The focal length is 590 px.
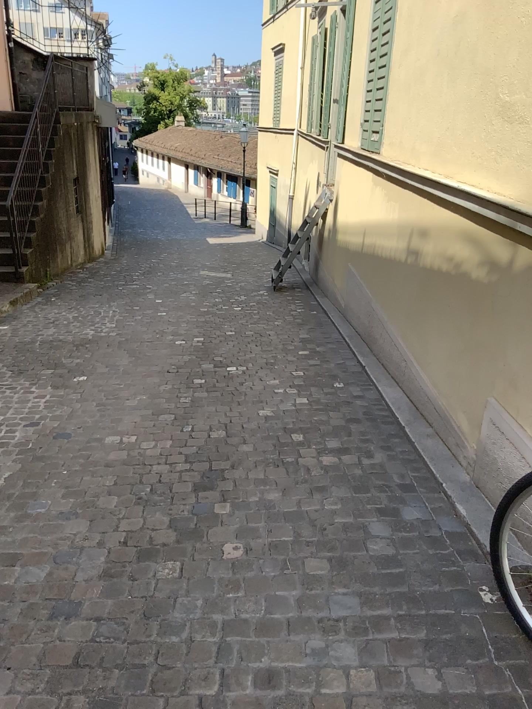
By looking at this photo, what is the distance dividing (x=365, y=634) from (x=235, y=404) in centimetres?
217

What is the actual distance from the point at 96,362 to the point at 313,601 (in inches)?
129

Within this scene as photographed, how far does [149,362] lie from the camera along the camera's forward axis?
4836mm

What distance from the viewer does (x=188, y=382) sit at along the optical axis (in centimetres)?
438

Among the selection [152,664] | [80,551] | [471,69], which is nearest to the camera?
[152,664]

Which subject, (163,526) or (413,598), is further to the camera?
(163,526)

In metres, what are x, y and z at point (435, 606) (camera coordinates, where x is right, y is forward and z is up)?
(0.58, 2.03, -0.87)

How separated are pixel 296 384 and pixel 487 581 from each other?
7.66ft

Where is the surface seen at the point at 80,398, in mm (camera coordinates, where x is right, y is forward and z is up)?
(-1276, 4043, -317)

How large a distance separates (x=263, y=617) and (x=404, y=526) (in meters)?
0.79

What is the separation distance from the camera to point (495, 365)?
2.64m

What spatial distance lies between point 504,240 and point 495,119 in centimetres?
55

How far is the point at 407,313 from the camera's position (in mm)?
4035

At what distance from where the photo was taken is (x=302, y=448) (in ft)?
10.7

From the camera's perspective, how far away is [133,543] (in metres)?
2.40

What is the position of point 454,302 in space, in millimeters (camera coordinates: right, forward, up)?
(999, 3158, 270)

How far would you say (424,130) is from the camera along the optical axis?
360 cm

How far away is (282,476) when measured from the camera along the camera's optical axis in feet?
9.67

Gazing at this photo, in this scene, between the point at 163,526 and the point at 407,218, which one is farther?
the point at 407,218

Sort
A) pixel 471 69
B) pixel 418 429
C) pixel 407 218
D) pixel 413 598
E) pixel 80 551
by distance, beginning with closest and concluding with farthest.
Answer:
pixel 413 598 → pixel 80 551 → pixel 471 69 → pixel 418 429 → pixel 407 218

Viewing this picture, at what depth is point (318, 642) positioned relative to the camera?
6.17 feet

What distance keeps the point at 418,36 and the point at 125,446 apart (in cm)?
306

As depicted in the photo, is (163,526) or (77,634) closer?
(77,634)
